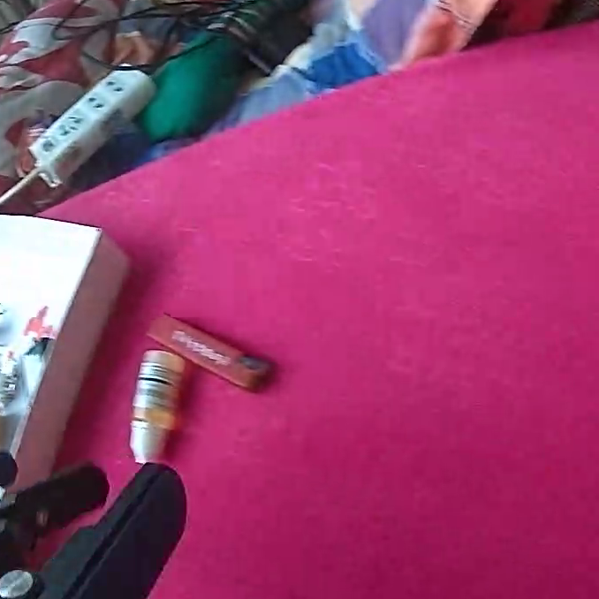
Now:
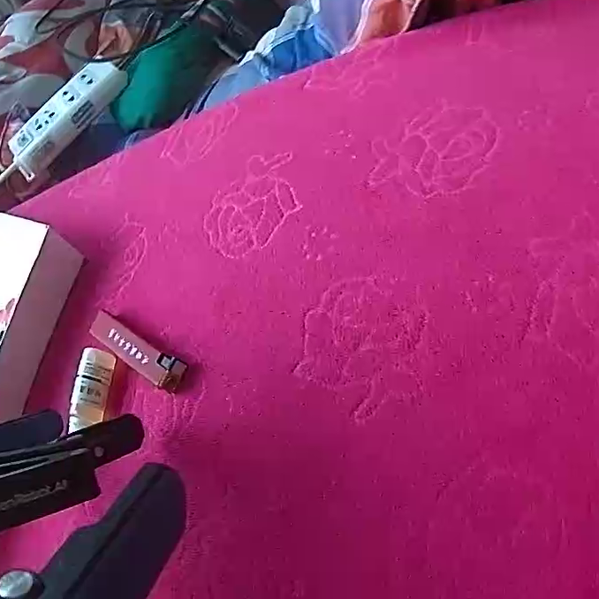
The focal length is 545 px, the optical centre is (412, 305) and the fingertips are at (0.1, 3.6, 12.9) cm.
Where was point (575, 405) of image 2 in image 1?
out of view
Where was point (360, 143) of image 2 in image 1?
[427, 154]
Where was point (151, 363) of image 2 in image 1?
[230, 363]
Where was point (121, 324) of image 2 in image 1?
[188, 326]
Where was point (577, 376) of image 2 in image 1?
out of view
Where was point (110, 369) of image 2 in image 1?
[179, 372]
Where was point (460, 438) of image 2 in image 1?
[515, 439]
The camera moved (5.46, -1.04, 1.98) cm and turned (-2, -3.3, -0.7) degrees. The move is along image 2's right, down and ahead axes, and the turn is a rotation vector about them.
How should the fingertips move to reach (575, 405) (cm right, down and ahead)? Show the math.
Same point in image 1: out of view, so can't triangulate
Depth by eye ≈ 19.8 cm
Right of the camera ≈ 6.2 cm
Down from the camera ≈ 3.8 cm
Offset = (right, down, depth) - fingertips = (6.2, 3.8, 19.8) - (0.1, 3.6, 12.9) = (6.1, 0.2, 6.9) cm
Between the fingers? no
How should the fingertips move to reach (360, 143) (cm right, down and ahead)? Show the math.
Same point in image 1: (427, 154)
Lens distortion: small
Without the rotation = (427, 154) rotated by (2, 3.3, 0.7) degrees = (461, 133)
Shift in x = 461 - 360 = 101 px
Pixels from centre = 461 - 412 = 49 px
Depth = (focal length · move right - pixels from centre · move ahead) / shift = (545 · 5.46 - 49 · 1.98) / 101 = (2975.7 - 97.02) / 101 = 2878.68 / 101 = 28.5 cm
Right of the camera ≈ -2.8 cm
Down from the camera ≈ -8.8 cm
Offset = (right, down, depth) - fingertips = (-2.8, -8.8, 28.5) - (0.1, 3.6, 12.9) = (-2.9, -12.4, 15.6) cm
Between the fingers? no
